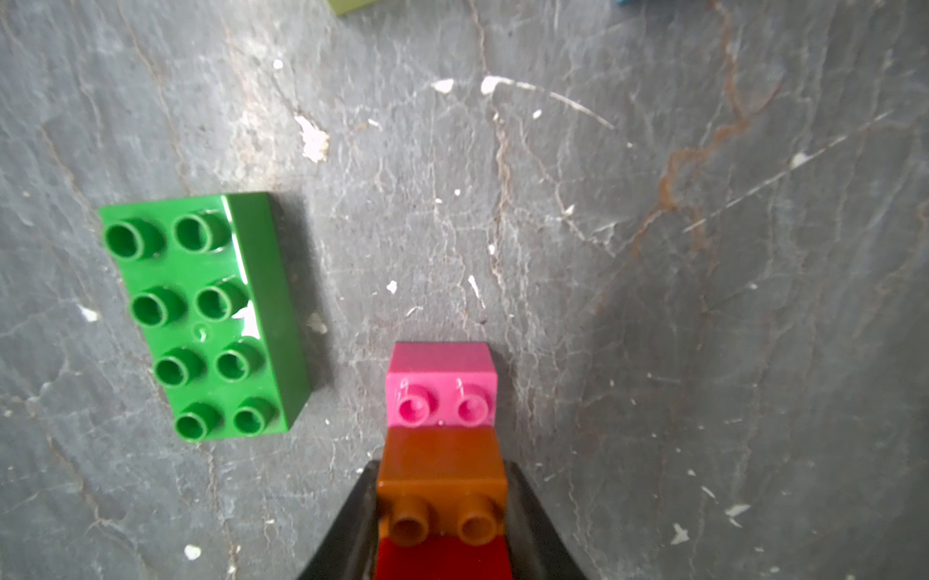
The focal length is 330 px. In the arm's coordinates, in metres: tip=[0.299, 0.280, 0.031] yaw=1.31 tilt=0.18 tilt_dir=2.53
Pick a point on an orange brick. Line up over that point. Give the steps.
Orange brick: pixel (442, 466)
Spot straight below the gripper: (449, 476)
Offset right in the image ≈ -0.002 m
Offset up in the image ≈ 0.012 m
Image right, in the arm's axes = (cos(yaw), sin(yaw)) = (cos(1.31), sin(1.31)) = (0.258, 0.966)
Image up, in the arm's axes = (-sin(yaw), cos(yaw)) = (-0.966, 0.258)
Move = offset right * image right + offset up * image up = -0.002 * (0.258, 0.966) + 0.012 * (-0.966, 0.258) = (-0.012, 0.001) m
Goal = tip + move = (0.299, 0.280) + (-0.012, 0.001) = (0.287, 0.281) m
Distance to move = sqrt((-0.012)^2 + 0.001^2) = 0.012 m
Lined up before moving (within 0.02 m)? 0.012 < 0.02, so yes
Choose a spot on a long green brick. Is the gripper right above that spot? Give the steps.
Long green brick: pixel (206, 316)
Spot straight below the gripper: (449, 476)
Offset right in the image ≈ -0.060 m
Offset up in the image ≈ 0.047 m
Image right, in the arm's axes = (cos(yaw), sin(yaw)) = (cos(1.31), sin(1.31)) = (0.258, 0.966)
Image up, in the arm's axes = (-sin(yaw), cos(yaw)) = (-0.966, 0.258)
Move = offset right * image right + offset up * image up = -0.060 * (0.258, 0.966) + 0.047 * (-0.966, 0.258) = (-0.061, -0.046) m
Goal = tip + move = (0.299, 0.280) + (-0.061, -0.046) = (0.238, 0.234) m
Distance to move = sqrt((-0.061)^2 + (-0.046)^2) = 0.076 m
Lined up (within 0.02 m)? 0.076 >= 0.02, so no
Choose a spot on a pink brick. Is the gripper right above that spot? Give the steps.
Pink brick: pixel (442, 384)
Spot straight below the gripper: (449, 476)
Offset right in the image ≈ -0.003 m
Offset up in the image ≈ 0.025 m
Image right, in the arm's axes = (cos(yaw), sin(yaw)) = (cos(1.31), sin(1.31)) = (0.258, 0.966)
Image up, in the arm's axes = (-sin(yaw), cos(yaw)) = (-0.966, 0.258)
Move = offset right * image right + offset up * image up = -0.003 * (0.258, 0.966) + 0.025 * (-0.966, 0.258) = (-0.025, 0.004) m
Goal = tip + move = (0.299, 0.280) + (-0.025, 0.004) = (0.274, 0.284) m
Distance to move = sqrt((-0.025)^2 + 0.004^2) = 0.025 m
Lined up (within 0.02 m)? 0.025 >= 0.02, so no
